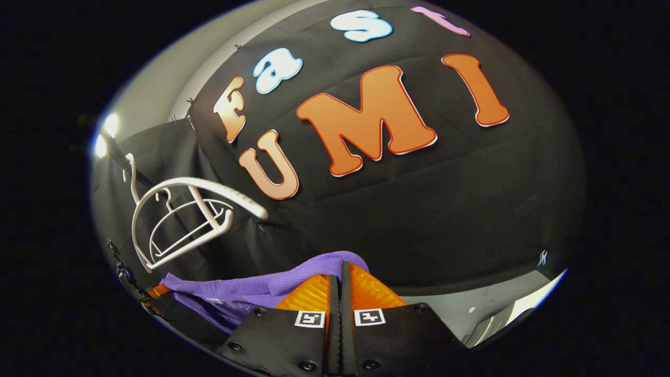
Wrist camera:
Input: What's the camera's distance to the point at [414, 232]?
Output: 599 millimetres
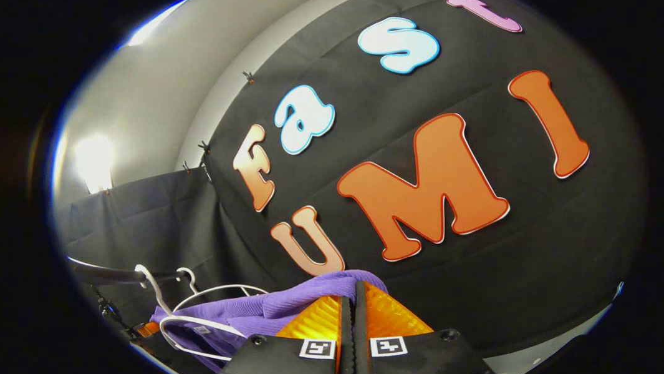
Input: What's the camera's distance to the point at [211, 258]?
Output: 871 millimetres
